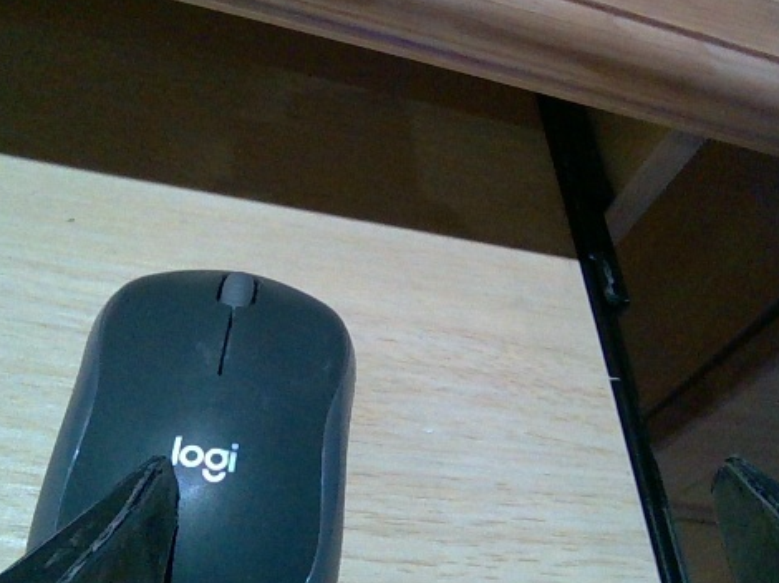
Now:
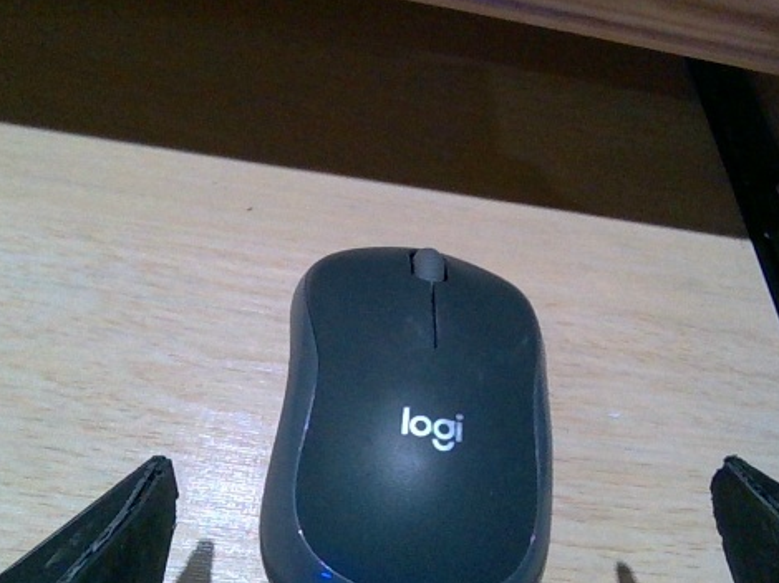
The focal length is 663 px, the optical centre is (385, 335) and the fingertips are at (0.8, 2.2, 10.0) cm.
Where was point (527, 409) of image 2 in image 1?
[315, 437]
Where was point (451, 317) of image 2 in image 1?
[245, 343]
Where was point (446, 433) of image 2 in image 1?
[218, 463]
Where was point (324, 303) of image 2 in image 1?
[115, 329]
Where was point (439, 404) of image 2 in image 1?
[215, 433]
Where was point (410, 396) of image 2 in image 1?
[184, 425]
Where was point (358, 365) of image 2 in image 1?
[135, 393]
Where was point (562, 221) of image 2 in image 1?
[398, 238]
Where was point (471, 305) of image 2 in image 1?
[270, 331]
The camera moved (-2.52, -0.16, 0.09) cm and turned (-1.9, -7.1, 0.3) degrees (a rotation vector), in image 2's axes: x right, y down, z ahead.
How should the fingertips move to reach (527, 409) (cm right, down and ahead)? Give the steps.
Same point in image 1: (315, 437)
Lens distortion: small
Without the rotation = (315, 437) rotated by (1.9, 7.1, -0.3) degrees = (398, 414)
Shift in x = 398 - 527 = -129 px
Pixels from centre = 398 - 385 = 13 px
Depth = (focal length · move right - pixels from centre · move ahead) / shift = (663 · (-2.52) - 13 · 0.09) / (-129) = (-1670.76 - 1.17) / (-129) = -1671.93 / (-129) = 13.0 cm
Right of the camera = (x - centre x) · depth / focal length = (527 - 385) · 13.0 / 663 = 2.8 cm
Down from the camera = (y - centre y) · depth / focal length = (409 - 335) · 13.0 / 663 = 1.5 cm
From the fingertips = (right, down, depth) - fingertips = (2.8, 1.5, 13.0) - (0.8, 2.2, 10.0) = (2.0, -0.7, 3.0) cm
Is that point where the fingertips would close? no
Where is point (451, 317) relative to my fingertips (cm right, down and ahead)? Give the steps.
Same point in image 1: (245, 343)
Lens distortion: small
Without the rotation = (245, 343) rotated by (1.9, 7.1, -0.3) degrees = (329, 322)
Shift in x = 329 - 451 = -122 px
Pixels from centre = 329 - 385 = -56 px
Depth = (focal length · move right - pixels from centre · move ahead) / shift = (663 · (-2.52) - (-56) · 0.09) / (-122) = (-1670.76 - (-5.04)) / (-122) = -1665.72 / (-122) = 13.7 cm
Right of the camera = (x - centre x) · depth / focal length = (451 - 385) · 13.7 / 663 = 1.4 cm
Down from the camera = (y - centre y) · depth / focal length = (317 - 335) · 13.7 / 663 = -0.4 cm
From the fingertips = (right, down, depth) - fingertips = (1.4, -0.4, 13.7) - (0.8, 2.2, 10.0) = (0.6, -2.6, 3.7) cm
Is that point where the fingertips would close? no
